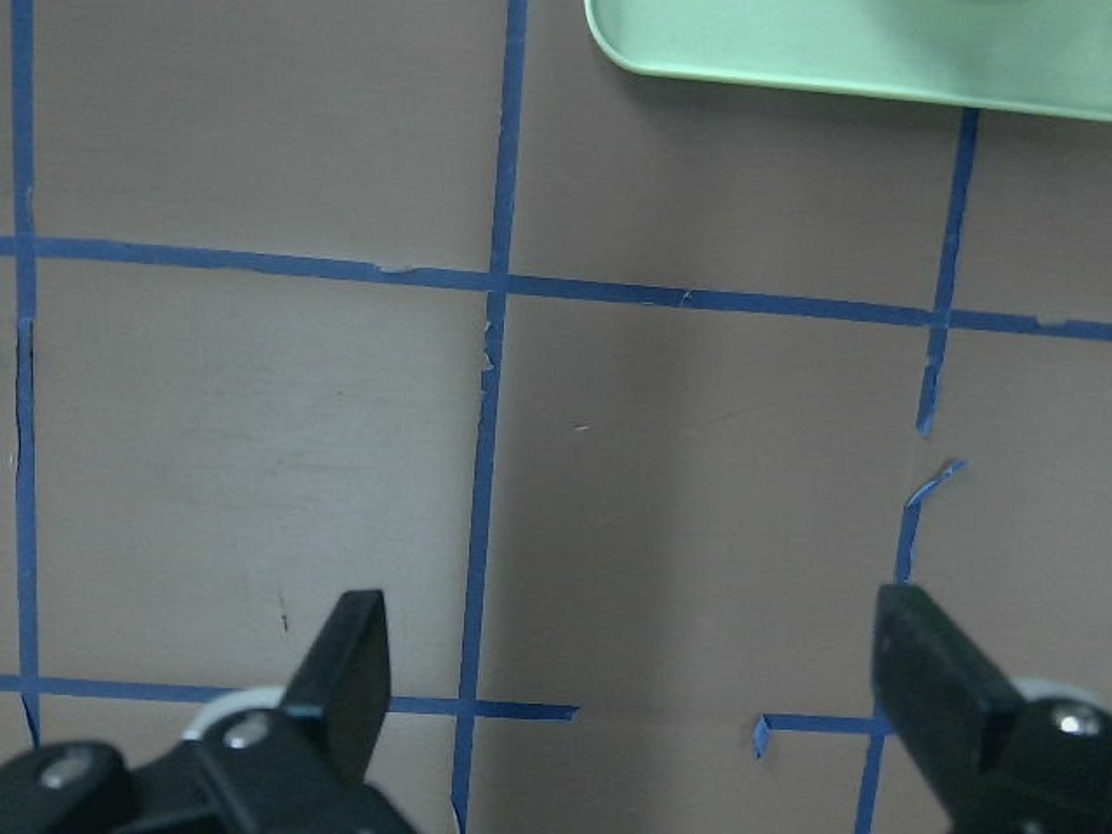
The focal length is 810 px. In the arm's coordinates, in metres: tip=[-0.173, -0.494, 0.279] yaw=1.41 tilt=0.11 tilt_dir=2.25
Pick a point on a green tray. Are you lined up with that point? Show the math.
Green tray: pixel (1029, 56)
Spot straight below the gripper: (564, 423)
Gap right in the image ≈ 0.244 m
Gap up in the image ≈ 0.188 m
Image right, in the arm's axes = (cos(yaw), sin(yaw)) = (cos(1.41), sin(1.41)) = (0.160, 0.987)
Image up, in the arm's axes = (-sin(yaw), cos(yaw)) = (-0.987, 0.160)
Move = gap right * image right + gap up * image up = 0.244 * (0.160, 0.987) + 0.188 * (-0.987, 0.160) = (-0.147, 0.271) m
Target = tip + move = (-0.173, -0.494) + (-0.147, 0.271) = (-0.320, -0.223) m
Distance to move = sqrt((-0.147)^2 + 0.271^2) = 0.308 m
Lined up (within 0.02 m)? 0.308 >= 0.02, so no
